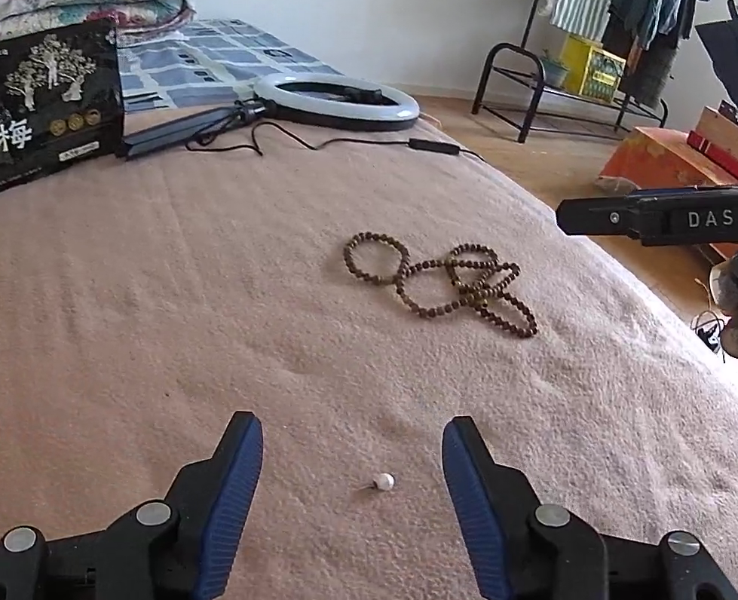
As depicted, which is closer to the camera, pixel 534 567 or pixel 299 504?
pixel 534 567

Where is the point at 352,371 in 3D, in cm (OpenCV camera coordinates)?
(-1.0, 4.3, 27.9)

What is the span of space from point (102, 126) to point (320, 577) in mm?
464

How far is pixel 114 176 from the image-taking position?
0.401m

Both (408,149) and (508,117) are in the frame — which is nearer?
(408,149)

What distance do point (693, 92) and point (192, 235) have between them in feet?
10.300

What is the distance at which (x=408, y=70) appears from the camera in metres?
1.962

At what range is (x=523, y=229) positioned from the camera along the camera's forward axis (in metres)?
0.471

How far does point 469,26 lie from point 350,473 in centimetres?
226.6

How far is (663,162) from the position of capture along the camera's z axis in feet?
4.535

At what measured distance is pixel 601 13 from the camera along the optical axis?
173.2cm

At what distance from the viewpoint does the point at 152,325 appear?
0.271 meters

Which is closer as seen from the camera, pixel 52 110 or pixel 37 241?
pixel 37 241

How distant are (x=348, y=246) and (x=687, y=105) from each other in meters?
3.072

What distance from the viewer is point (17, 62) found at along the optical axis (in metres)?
0.304

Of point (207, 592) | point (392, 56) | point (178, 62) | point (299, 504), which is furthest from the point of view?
point (392, 56)

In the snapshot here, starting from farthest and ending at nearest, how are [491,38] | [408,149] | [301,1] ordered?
[491,38]
[301,1]
[408,149]

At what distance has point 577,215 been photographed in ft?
0.702

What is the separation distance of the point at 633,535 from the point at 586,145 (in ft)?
7.652

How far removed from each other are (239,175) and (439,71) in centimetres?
193.5

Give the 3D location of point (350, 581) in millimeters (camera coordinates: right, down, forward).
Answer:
(-7, 127, 182)

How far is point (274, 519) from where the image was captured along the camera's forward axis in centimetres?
19.8

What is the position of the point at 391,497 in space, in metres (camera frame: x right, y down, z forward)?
(0.012, 0.100, 0.220)
